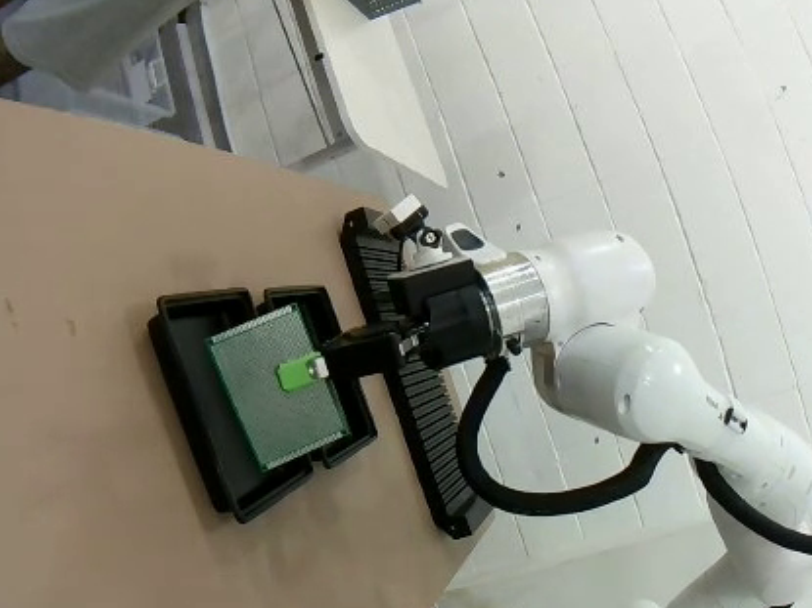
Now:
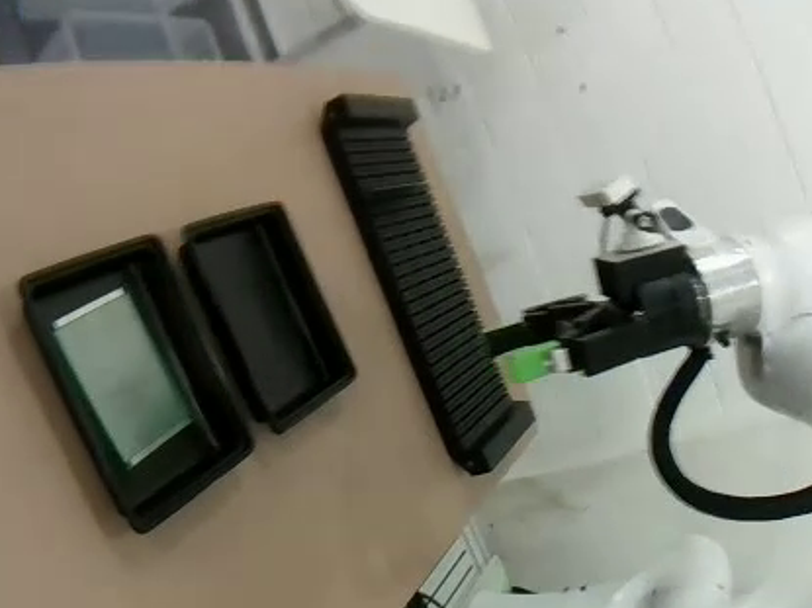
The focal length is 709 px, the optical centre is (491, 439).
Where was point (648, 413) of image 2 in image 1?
[573, 526]
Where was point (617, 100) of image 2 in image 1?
[549, 238]
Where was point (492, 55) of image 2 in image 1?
[445, 192]
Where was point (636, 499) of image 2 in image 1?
[563, 607]
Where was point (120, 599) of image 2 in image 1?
[213, 580]
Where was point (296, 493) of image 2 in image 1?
[333, 526]
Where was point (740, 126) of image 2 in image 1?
[659, 261]
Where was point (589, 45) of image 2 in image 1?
[527, 187]
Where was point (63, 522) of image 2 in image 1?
[174, 506]
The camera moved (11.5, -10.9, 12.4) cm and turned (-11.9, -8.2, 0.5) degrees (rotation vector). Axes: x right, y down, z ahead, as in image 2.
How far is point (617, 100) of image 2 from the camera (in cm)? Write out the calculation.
Match in image 1: (549, 238)
Lens distortion: too large to triangulate
Estimated depth ≈ 174.5 cm
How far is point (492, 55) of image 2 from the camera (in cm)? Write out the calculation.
Match in image 1: (445, 192)
Lens distortion: too large to triangulate
Estimated depth ≈ 181.3 cm
